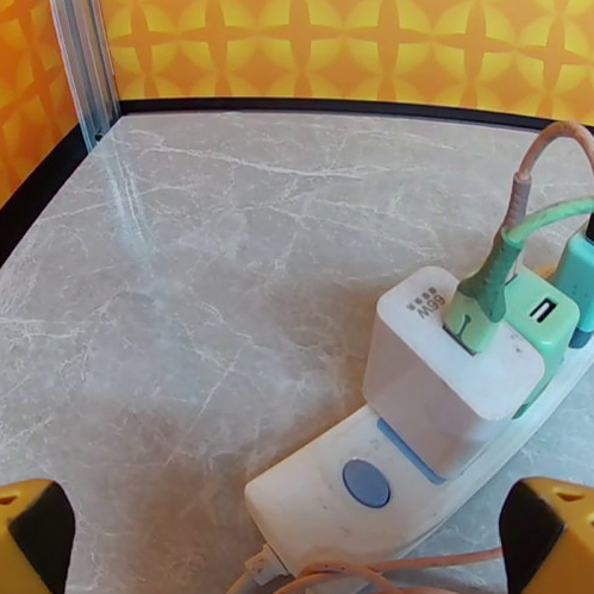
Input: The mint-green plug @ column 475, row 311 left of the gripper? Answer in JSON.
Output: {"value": false}
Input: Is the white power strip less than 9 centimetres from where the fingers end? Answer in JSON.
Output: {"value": true}
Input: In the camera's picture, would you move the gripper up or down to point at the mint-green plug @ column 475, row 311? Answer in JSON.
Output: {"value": "up"}
